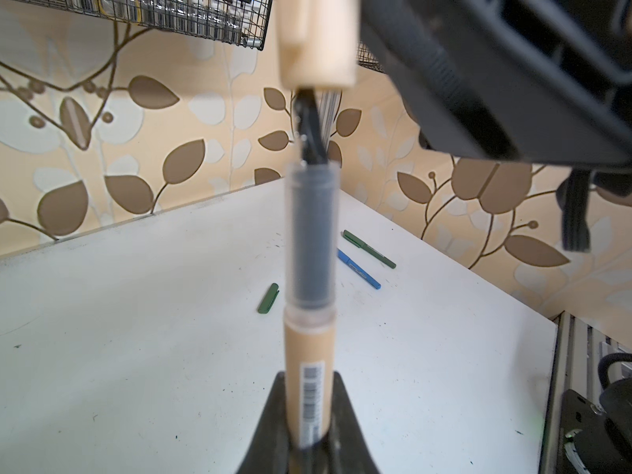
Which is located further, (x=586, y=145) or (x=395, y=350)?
(x=395, y=350)

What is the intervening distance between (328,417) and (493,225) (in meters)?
0.694

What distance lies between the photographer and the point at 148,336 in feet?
1.168

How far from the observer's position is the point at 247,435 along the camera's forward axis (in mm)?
297

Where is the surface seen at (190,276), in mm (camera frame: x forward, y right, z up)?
(446, -215, -63)

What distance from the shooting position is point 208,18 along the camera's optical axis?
13.08 inches

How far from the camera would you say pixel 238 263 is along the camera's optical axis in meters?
0.491

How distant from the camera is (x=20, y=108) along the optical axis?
0.360 metres

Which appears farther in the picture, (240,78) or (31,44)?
(240,78)

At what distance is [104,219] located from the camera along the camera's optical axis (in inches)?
20.01

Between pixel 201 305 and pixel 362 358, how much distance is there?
25.8 centimetres

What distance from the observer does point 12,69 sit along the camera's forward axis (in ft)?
1.110

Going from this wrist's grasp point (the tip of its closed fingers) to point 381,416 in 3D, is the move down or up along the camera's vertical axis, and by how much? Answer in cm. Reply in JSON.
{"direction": "down", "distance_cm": 16.4}

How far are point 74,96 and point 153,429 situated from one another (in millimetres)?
457

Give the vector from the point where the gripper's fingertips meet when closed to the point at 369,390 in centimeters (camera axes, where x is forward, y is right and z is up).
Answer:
(27.0, 7.6, -14.5)

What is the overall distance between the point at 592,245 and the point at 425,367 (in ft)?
1.367

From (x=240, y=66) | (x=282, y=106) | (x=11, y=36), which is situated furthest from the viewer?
(x=282, y=106)

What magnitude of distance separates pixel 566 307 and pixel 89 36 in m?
0.977

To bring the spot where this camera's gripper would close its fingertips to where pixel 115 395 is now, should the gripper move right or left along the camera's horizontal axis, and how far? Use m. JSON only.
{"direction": "left", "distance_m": 0.228}

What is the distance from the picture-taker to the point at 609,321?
536mm

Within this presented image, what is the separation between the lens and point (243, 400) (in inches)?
12.68

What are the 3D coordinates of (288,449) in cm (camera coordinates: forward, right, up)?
(6.2, -0.6, -4.7)

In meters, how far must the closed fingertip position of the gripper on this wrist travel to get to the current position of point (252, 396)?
0.280

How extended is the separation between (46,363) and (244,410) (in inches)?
9.61

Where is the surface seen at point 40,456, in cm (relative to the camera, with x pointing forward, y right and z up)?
(25.0, -26.8, -19.9)

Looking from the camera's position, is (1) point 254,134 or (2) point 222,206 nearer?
(2) point 222,206

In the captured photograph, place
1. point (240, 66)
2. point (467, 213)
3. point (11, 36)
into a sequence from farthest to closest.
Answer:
point (467, 213) → point (240, 66) → point (11, 36)
